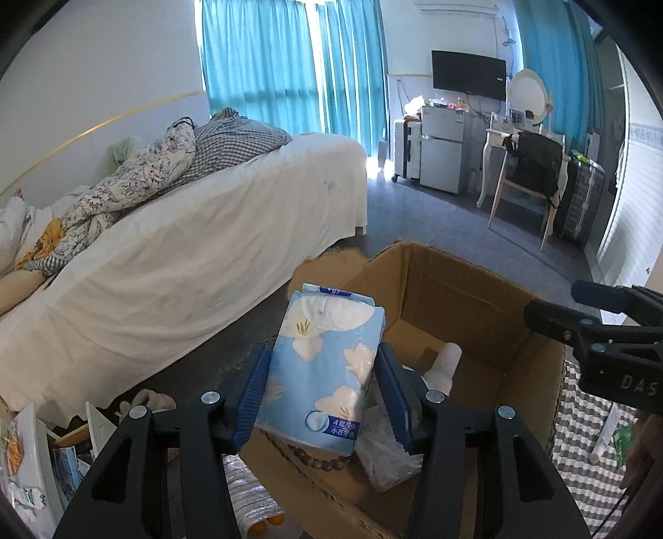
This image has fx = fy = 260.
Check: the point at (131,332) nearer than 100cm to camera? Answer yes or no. Yes.
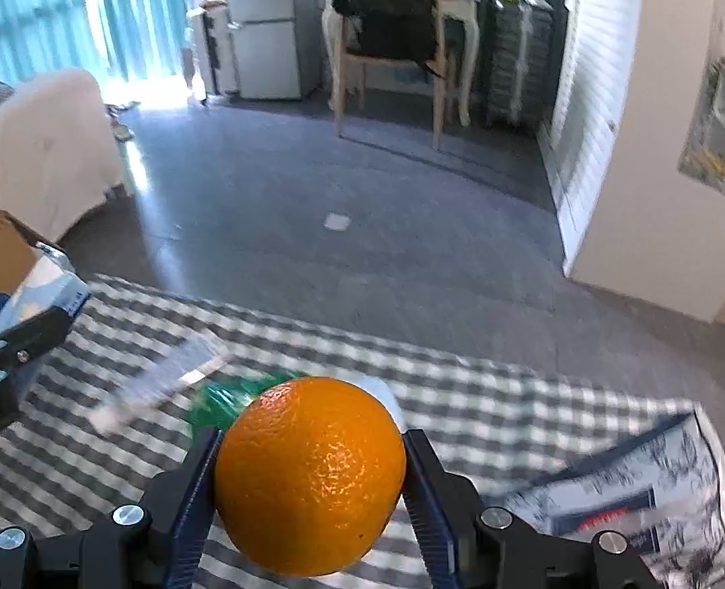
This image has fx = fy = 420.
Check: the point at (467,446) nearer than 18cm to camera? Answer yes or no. No.
